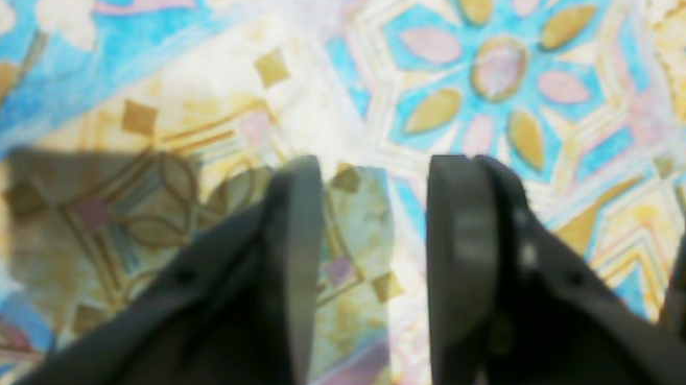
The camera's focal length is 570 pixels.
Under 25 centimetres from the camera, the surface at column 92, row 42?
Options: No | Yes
Yes
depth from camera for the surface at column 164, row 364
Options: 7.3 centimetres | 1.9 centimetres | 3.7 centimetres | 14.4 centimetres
7.3 centimetres
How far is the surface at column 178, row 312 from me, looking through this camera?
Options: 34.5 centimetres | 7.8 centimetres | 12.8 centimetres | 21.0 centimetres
7.8 centimetres
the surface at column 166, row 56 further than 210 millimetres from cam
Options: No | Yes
No
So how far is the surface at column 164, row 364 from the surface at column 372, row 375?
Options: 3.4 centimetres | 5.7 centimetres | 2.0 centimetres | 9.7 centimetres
9.7 centimetres
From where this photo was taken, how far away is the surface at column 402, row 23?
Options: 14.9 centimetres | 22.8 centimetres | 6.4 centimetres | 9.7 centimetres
14.9 centimetres
